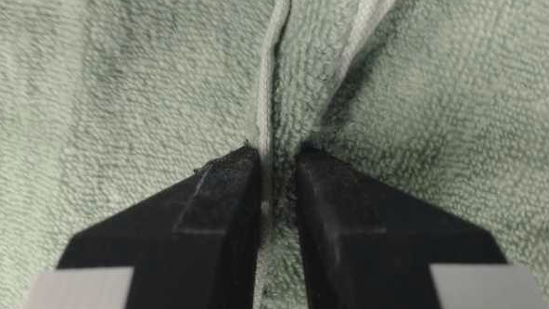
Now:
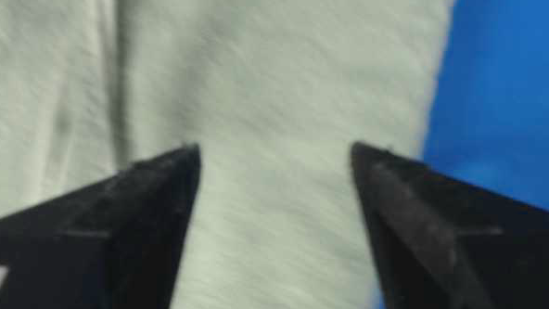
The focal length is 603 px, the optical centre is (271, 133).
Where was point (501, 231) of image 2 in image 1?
on the gripper
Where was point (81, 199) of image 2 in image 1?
on the gripper
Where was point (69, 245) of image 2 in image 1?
on the gripper
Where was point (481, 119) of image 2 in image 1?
out of view
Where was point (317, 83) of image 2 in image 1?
out of view
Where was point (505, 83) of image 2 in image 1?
out of view
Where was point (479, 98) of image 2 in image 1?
out of view
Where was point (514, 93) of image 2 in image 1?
out of view
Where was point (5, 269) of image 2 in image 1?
on the gripper
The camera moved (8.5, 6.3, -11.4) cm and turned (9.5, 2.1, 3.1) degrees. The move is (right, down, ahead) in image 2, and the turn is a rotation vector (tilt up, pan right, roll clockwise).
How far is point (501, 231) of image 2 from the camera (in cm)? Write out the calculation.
Same point in image 1: it moves with the camera, so can't triangulate
Depth ~ 9.0 cm
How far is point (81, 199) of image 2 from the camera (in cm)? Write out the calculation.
Same point in image 1: it moves with the camera, so can't triangulate
Depth ~ 10.5 cm
